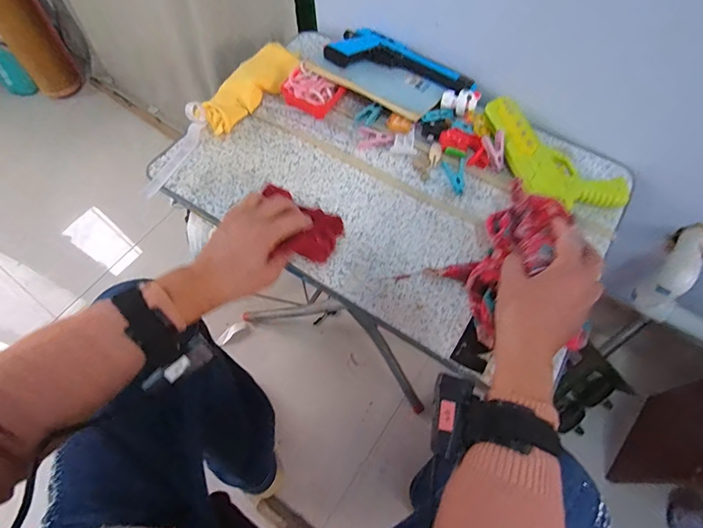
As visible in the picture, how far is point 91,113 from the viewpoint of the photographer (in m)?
1.388

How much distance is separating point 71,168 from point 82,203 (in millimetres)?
151

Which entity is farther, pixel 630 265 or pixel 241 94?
pixel 630 265

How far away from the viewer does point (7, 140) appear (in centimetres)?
138.5

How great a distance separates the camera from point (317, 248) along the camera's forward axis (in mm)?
462

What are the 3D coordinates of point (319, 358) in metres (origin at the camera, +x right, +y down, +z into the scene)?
(-0.071, 0.213, 0.889)

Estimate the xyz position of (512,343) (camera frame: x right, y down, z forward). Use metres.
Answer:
(0.145, 0.071, 0.354)

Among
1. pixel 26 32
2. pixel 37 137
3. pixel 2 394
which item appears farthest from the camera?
pixel 37 137

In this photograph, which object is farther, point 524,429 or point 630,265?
point 630,265

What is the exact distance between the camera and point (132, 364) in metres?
0.359

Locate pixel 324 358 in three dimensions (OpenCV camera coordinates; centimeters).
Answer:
(-6.1, 21.2, 88.7)

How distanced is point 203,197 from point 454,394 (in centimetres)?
40.0

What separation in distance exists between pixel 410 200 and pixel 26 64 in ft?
4.836

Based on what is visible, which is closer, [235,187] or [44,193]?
[235,187]

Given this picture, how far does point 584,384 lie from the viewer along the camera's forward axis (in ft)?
2.524

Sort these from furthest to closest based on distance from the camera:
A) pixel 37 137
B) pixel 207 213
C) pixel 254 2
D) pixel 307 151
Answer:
pixel 37 137
pixel 254 2
pixel 307 151
pixel 207 213

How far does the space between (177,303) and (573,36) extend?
2.859ft

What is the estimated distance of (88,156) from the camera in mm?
1497

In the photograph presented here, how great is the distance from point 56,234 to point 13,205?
17.4 cm

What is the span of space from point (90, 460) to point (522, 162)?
0.637 meters

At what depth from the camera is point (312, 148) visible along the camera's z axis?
577 millimetres

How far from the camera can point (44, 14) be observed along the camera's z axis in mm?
1239

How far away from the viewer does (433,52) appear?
0.836 m
